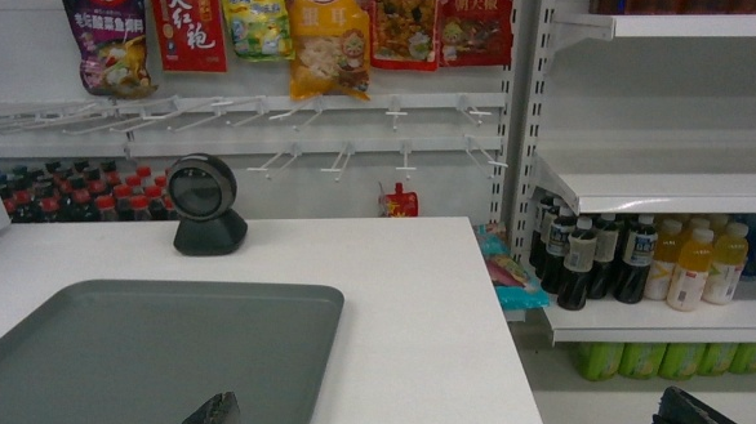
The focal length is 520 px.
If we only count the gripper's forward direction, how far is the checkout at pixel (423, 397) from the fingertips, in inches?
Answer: 11 inches.
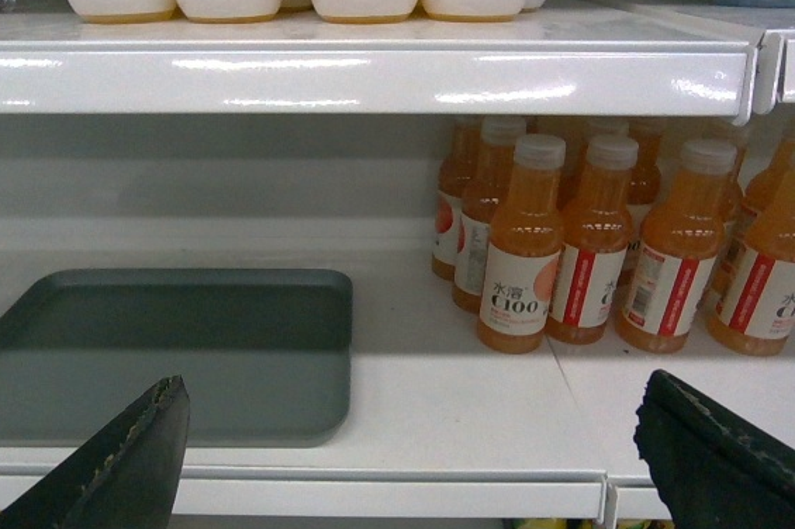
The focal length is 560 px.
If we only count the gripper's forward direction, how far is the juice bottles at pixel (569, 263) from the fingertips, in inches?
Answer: 14 inches.
